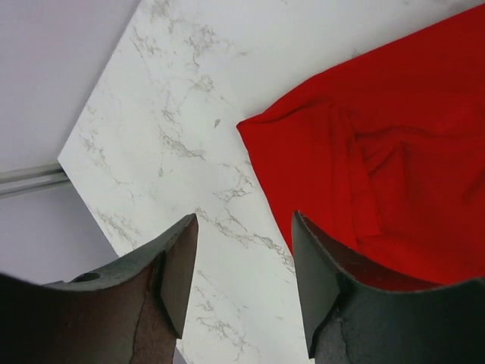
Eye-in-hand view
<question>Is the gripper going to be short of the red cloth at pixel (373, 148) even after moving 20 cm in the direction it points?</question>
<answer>no</answer>
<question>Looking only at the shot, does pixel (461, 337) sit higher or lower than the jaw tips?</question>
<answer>lower</answer>
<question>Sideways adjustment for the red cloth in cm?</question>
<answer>right: 10.7</answer>
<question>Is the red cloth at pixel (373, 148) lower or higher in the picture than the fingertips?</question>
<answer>higher</answer>
